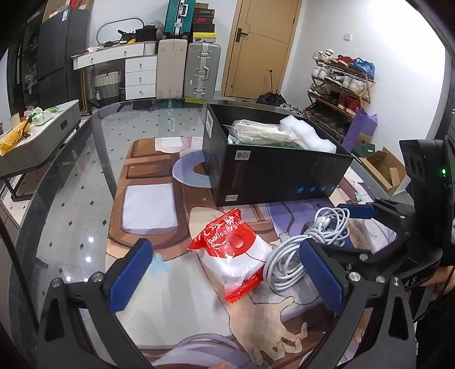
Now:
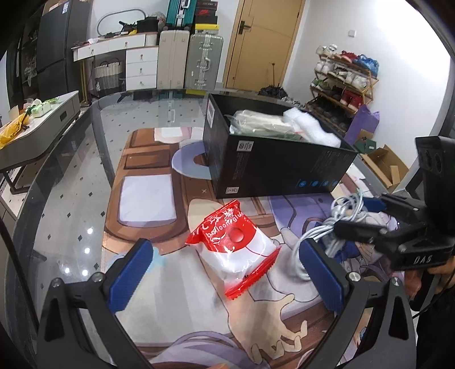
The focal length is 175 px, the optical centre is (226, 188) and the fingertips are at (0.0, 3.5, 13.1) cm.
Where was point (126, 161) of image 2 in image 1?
[128, 171]
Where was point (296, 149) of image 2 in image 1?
[293, 156]
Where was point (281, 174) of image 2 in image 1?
[278, 182]
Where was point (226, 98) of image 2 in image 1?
[224, 107]
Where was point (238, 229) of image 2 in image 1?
[238, 235]
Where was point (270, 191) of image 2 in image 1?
[268, 197]
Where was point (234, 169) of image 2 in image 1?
[233, 177]
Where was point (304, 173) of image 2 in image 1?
[301, 180]
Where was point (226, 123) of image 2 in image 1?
[224, 133]
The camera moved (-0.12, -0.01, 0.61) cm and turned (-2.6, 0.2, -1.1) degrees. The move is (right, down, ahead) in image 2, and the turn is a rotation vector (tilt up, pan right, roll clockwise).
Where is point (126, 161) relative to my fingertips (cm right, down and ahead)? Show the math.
Same point in image 1: (128, 171)
Lens distortion: too large to triangulate
Depth by eye ≈ 19.3 cm
Right of the camera ≈ -12.6 cm
Down from the camera ≈ -3.4 cm
From the fingertips = (right, down, depth) - fingertips = (-12.6, -3.4, 19.3) - (0.0, 3.5, 13.1) = (-12.6, -6.9, 6.2) cm
Between the fingers? no
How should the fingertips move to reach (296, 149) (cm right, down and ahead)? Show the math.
Same point in image 1: (293, 156)
Lens distortion: small
Corrected for the turn = (293, 156) rotated by (2.6, -0.2, 1.1) degrees = (294, 149)
Parallax in x = 294 - 296 = -2 px, too small to triangulate
Depth by eye ≈ 15.0 cm
Right of the camera ≈ 6.5 cm
Down from the camera ≈ -3.6 cm
From the fingertips = (right, down, depth) - fingertips = (6.5, -3.6, 15.0) - (0.0, 3.5, 13.1) = (6.5, -7.1, 1.9) cm
Between the fingers? no
